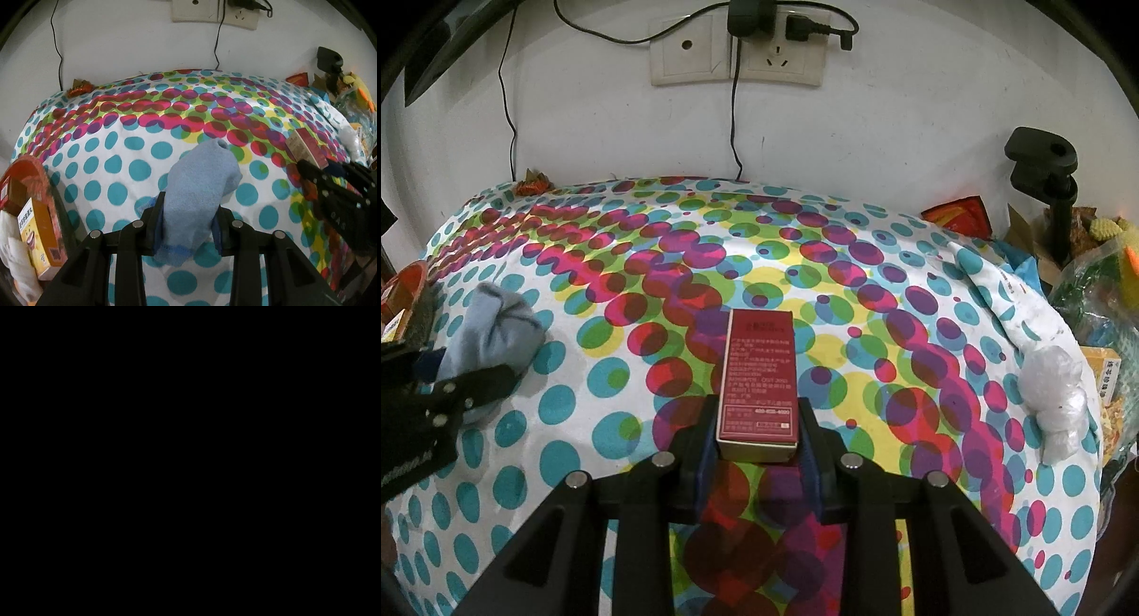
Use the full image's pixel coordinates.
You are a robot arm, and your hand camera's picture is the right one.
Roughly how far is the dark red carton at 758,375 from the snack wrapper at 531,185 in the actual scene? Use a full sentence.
Going straight from the dark red carton at 758,375 to the snack wrapper at 531,185 covers 0.441m.

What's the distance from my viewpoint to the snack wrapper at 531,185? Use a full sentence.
The distance from the camera to the snack wrapper at 531,185 comes out to 0.294m.

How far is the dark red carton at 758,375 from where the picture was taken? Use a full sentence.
The depth of the dark red carton at 758,375 is 0.109m.

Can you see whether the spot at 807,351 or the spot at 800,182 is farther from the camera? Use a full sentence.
Between the spot at 807,351 and the spot at 800,182, the object deeper in the scene is the spot at 800,182.

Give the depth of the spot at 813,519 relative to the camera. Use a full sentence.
The camera is separated from the spot at 813,519 by 0.099m.

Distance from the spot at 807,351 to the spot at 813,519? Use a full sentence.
Taking depth into account, the spot at 813,519 and the spot at 807,351 are 0.086m apart.

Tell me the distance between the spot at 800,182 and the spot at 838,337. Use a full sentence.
The straight-line distance between the spot at 800,182 and the spot at 838,337 is 0.199m.

